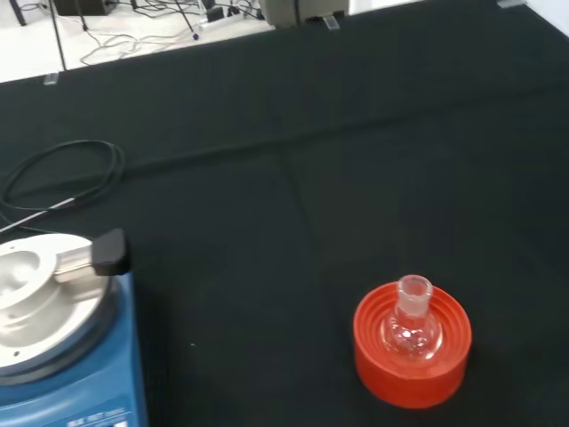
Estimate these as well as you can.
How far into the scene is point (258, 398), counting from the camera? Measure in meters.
0.473 meters
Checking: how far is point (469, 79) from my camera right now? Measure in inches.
31.6 inches
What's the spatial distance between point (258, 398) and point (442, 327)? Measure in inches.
6.6 inches
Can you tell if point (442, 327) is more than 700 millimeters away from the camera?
no
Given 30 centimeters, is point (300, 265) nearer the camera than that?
no
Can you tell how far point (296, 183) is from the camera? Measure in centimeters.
67.4 centimeters
